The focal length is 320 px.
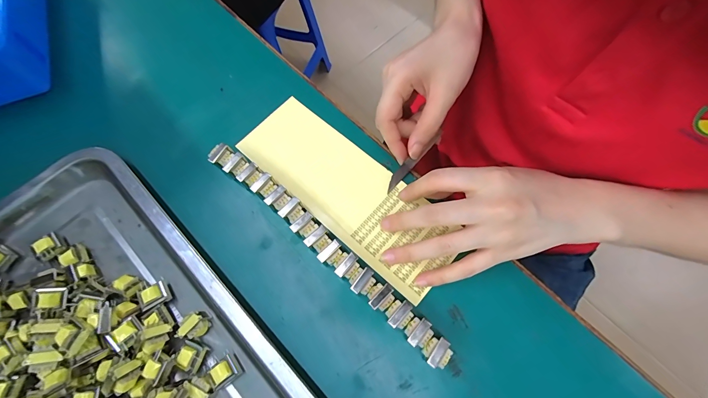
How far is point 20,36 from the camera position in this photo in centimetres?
29.3

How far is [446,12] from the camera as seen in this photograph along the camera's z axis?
0.289 m

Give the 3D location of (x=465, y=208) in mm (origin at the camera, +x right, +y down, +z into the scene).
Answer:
(78, 7, 224)

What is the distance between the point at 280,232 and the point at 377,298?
98mm

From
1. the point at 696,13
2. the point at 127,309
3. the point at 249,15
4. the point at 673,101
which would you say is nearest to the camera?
the point at 696,13

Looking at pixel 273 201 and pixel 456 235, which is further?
pixel 273 201

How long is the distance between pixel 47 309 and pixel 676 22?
43.9 centimetres

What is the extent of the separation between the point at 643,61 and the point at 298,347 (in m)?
0.294

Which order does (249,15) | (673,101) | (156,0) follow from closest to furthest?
(673,101) → (156,0) → (249,15)

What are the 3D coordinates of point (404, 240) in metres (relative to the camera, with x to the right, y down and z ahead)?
(0.042, 0.035, 0.265)

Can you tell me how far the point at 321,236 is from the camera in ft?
0.820

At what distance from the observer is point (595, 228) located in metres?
0.232

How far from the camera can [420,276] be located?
0.249m

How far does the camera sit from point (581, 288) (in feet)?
1.474

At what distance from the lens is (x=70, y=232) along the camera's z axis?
0.278 metres

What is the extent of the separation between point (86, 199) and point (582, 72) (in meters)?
0.410

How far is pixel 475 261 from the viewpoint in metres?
0.234

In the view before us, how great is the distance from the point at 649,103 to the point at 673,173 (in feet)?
0.221

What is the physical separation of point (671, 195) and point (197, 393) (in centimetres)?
37.3

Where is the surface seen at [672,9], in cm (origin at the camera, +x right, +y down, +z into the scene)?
(16.8, -10.0, 16.8)

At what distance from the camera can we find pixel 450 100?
26.3 centimetres

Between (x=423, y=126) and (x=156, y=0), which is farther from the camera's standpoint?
(x=156, y=0)

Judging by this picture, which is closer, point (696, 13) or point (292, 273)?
point (696, 13)
